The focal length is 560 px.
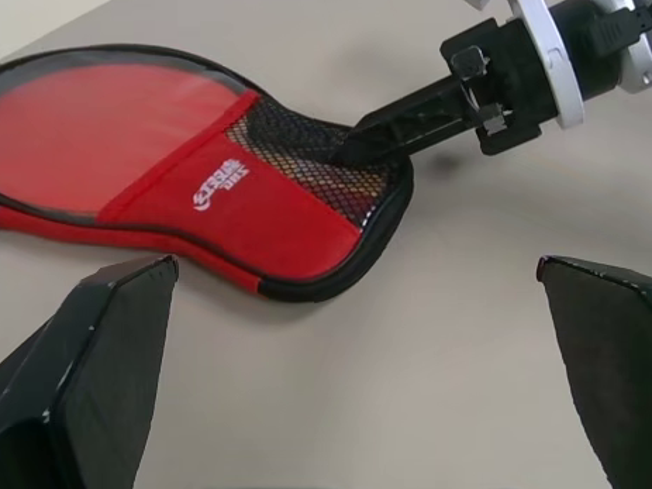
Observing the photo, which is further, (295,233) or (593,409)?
(295,233)

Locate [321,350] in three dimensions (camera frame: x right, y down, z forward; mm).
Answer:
(-2, 46, 244)

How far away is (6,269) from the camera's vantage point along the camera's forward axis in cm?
26.4

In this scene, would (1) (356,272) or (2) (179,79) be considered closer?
(1) (356,272)

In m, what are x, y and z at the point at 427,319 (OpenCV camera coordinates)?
(0.047, 0.034, 0.259)

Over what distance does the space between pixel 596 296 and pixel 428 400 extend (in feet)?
0.503

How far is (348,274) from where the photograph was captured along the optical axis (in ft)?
0.822

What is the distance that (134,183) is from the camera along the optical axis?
0.280 meters

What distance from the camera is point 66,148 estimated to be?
30.7cm

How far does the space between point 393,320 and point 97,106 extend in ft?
0.738

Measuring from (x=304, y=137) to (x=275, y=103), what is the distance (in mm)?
41

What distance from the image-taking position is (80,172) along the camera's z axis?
0.956 feet

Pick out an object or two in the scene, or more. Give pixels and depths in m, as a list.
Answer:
- paddle (103, 131): 0.320 m

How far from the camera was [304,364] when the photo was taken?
0.782ft

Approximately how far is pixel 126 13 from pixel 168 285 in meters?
0.424

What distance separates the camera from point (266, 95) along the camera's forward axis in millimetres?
349

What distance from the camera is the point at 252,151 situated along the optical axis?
0.967ft
